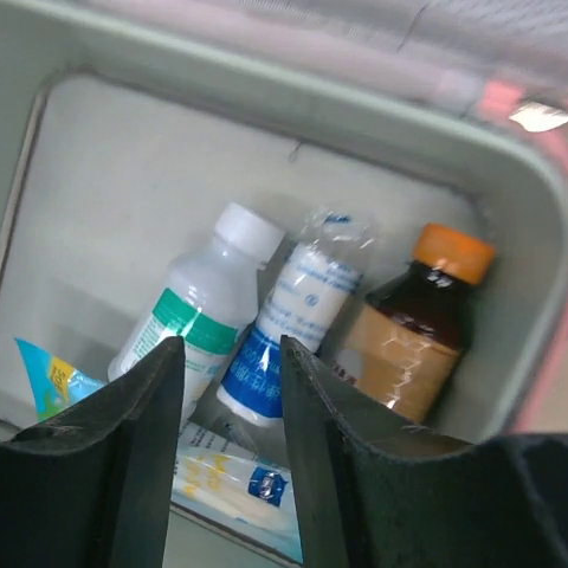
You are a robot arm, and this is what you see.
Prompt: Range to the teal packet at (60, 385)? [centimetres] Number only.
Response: 22

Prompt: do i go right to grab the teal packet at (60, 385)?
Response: No

